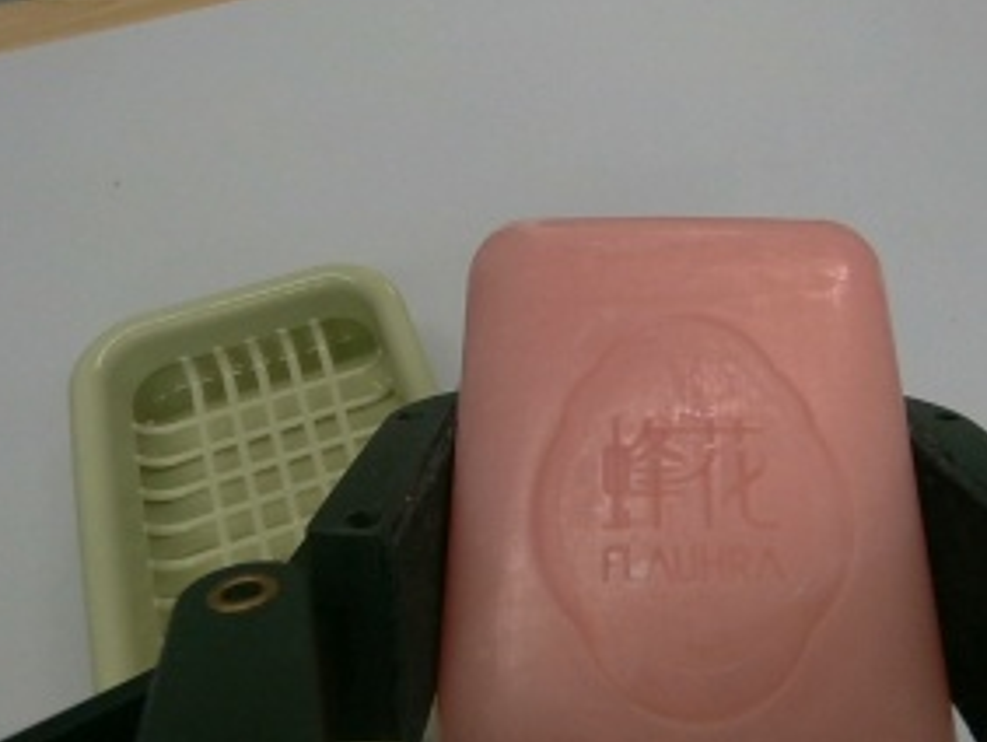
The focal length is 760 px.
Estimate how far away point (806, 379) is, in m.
0.075
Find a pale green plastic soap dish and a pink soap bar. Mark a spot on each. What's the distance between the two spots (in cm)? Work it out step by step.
Pale green plastic soap dish: pixel (239, 386), depth ≈ 20.8 cm
Pink soap bar: pixel (694, 680), depth ≈ 6.6 cm
Difference in the image plane ≈ 10.9 cm
Depth difference = 20.8 − 6.6 = 14.2 cm
Straight-line distance = √(difference in the image plane² + depth difference²) = √(10.9² + 14.2²) = 17.9 cm
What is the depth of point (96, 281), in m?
0.242
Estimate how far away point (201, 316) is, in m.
0.199
